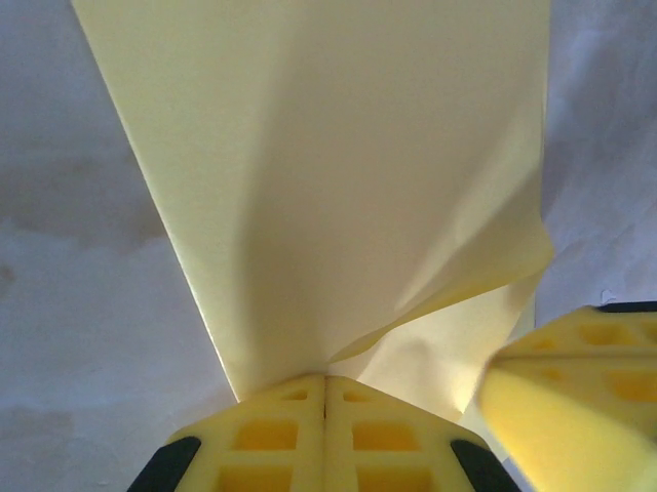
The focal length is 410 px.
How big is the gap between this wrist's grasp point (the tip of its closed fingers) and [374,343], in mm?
17

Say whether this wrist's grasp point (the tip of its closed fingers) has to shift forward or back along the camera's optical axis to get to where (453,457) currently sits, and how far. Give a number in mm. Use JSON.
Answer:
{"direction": "back", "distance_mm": 35}

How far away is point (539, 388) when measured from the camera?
0.085m

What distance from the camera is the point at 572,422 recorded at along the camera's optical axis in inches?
3.10

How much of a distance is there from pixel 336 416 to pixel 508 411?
0.155 ft

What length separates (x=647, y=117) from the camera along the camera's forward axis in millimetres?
136

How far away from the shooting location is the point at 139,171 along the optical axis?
60 millimetres

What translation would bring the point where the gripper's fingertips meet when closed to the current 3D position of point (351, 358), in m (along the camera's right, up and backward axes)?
(0.006, 0.009, -0.002)

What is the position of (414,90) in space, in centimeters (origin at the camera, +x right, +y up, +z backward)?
(1.9, 3.2, -8.1)

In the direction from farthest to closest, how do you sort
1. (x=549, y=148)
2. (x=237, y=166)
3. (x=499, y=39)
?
(x=549, y=148) > (x=499, y=39) > (x=237, y=166)

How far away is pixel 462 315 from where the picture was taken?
0.370 feet

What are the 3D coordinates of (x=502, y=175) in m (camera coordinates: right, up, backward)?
(0.047, 0.019, -0.104)

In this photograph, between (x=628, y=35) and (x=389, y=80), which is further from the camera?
(x=628, y=35)

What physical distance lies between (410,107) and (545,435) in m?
0.074

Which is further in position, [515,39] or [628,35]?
[628,35]

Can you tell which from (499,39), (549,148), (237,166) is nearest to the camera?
(237,166)

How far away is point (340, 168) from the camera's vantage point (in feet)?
0.257

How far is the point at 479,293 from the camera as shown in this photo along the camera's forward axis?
11.4 centimetres

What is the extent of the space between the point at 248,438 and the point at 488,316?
81mm

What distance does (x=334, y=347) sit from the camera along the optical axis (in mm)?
92

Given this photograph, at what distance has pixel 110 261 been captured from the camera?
0.062m

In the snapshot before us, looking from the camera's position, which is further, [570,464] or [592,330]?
[592,330]

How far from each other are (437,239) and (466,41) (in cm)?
4.4

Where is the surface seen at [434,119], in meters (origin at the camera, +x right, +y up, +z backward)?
(0.024, 0.028, -0.087)

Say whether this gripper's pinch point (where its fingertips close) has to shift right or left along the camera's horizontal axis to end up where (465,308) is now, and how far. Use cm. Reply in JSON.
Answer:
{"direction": "right", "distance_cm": 3.9}

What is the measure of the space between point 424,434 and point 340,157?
5.1 centimetres

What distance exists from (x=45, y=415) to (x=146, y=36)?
0.197ft
